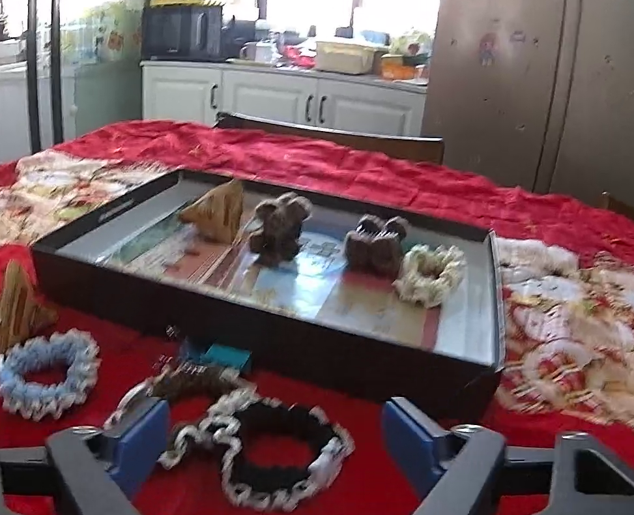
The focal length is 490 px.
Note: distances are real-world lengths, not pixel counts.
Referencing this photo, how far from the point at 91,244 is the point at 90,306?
83 mm

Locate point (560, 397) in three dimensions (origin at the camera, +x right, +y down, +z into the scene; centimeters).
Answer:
(15.9, 8.7, 27.7)

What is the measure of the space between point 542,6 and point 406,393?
1418mm

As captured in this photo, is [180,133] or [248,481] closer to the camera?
[248,481]

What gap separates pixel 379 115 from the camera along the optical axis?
73.74 inches

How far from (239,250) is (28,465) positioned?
0.34 meters

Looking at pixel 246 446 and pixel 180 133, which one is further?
pixel 180 133

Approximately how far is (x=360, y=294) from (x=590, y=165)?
132.0cm

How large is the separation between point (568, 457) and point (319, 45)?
2.08m

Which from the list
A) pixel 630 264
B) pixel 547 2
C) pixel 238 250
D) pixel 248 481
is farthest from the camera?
pixel 547 2

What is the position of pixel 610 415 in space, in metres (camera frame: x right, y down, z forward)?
(0.194, 0.099, 0.264)

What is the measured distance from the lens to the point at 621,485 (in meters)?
0.07

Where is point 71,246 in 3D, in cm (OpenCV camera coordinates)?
(-19.3, -1.1, 34.9)

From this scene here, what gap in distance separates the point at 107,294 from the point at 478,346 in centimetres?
24.4

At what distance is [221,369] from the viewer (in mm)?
258

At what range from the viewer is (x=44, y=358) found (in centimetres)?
24.9

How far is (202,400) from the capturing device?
248mm

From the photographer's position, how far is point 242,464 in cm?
20.1

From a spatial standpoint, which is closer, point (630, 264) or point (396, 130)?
point (630, 264)

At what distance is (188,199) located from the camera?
48.8cm

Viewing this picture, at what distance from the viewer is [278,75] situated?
1.95m

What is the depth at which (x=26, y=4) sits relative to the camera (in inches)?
60.60

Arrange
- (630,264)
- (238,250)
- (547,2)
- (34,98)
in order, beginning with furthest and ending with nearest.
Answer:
1. (34,98)
2. (547,2)
3. (630,264)
4. (238,250)
